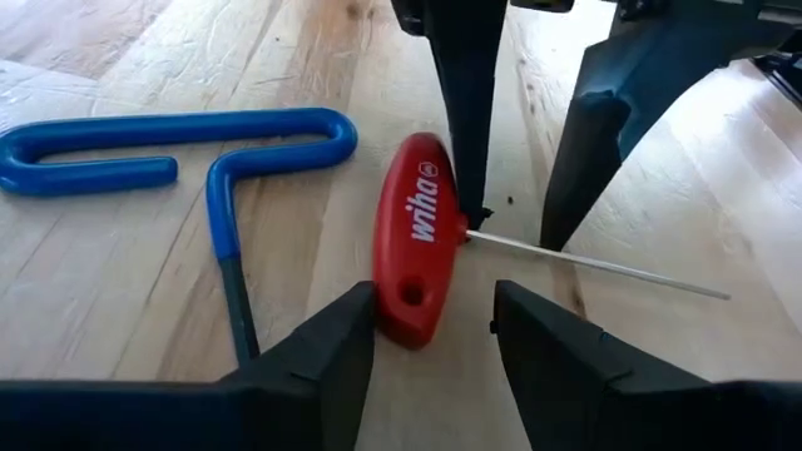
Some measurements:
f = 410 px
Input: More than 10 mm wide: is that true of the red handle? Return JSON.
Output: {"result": true}
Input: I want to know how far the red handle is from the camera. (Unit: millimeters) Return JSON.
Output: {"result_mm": 105}
